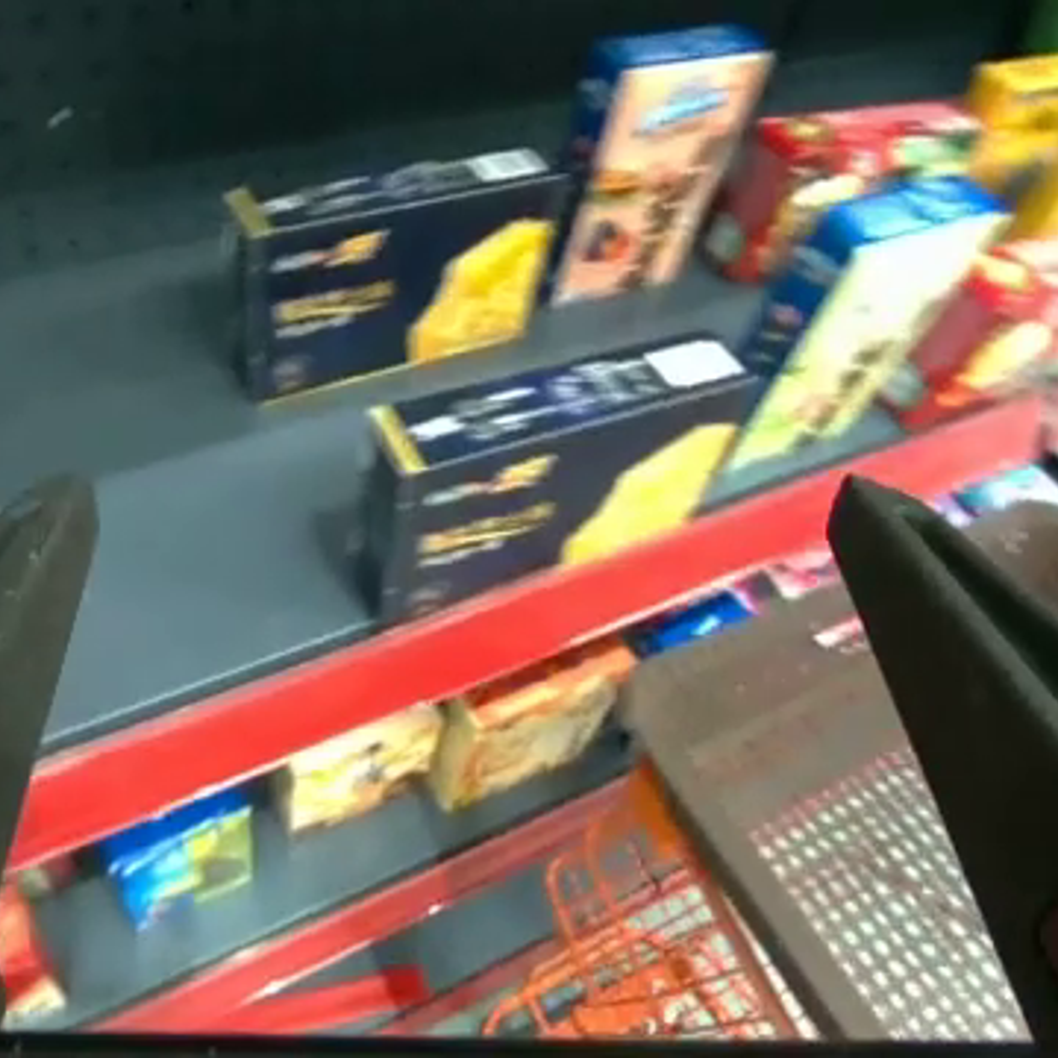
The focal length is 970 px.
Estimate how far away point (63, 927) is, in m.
0.792
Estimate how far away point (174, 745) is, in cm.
40.1
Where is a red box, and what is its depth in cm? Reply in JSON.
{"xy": [833, 151], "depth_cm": 57.4}
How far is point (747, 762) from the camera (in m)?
0.580
